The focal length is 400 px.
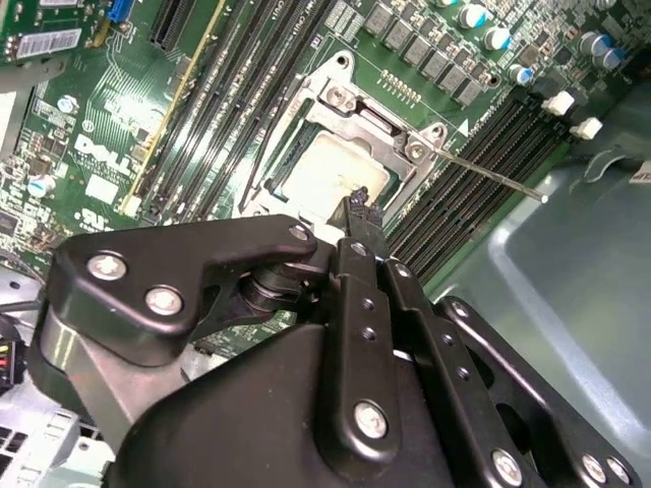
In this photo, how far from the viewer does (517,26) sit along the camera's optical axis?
170mm

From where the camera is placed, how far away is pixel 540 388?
0.335ft

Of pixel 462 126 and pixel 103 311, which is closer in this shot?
pixel 103 311

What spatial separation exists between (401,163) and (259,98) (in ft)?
0.235

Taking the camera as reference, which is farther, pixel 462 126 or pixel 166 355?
pixel 462 126

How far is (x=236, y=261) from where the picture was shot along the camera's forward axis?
0.094 metres

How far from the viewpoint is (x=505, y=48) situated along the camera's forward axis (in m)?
0.174

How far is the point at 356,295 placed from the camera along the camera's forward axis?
0.095 meters

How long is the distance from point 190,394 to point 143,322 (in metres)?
0.014

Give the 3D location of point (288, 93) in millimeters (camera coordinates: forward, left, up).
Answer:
(179, 16, 66)

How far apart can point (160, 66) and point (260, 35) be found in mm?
46

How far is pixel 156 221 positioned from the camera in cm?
20.1

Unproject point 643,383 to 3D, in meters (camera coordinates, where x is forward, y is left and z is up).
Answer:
(0.131, -0.105, -0.047)

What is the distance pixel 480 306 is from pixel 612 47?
5.11 inches

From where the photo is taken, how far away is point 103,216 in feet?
0.680

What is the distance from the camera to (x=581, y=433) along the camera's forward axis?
9.1 cm

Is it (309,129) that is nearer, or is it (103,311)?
(103,311)

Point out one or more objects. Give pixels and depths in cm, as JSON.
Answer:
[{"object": "locking lever", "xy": [488, 174], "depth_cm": 15.3}]
